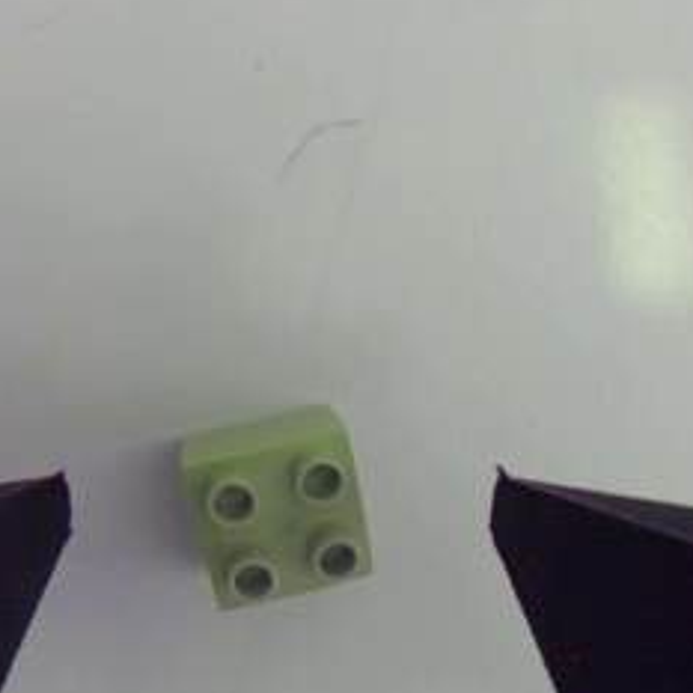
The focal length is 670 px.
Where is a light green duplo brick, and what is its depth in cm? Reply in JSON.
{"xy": [269, 477], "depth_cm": 11.9}
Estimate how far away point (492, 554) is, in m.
0.15
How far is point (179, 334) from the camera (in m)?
0.13
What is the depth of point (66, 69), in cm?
12.6
